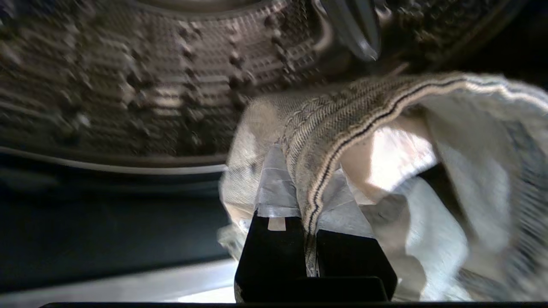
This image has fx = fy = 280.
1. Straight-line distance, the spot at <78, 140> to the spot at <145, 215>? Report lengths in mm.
96
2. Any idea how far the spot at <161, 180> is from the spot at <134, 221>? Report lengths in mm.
44
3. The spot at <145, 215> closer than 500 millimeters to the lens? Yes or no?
yes
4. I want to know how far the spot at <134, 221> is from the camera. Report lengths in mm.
236
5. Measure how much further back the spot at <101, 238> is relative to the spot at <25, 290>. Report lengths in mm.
38
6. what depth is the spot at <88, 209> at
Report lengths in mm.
223
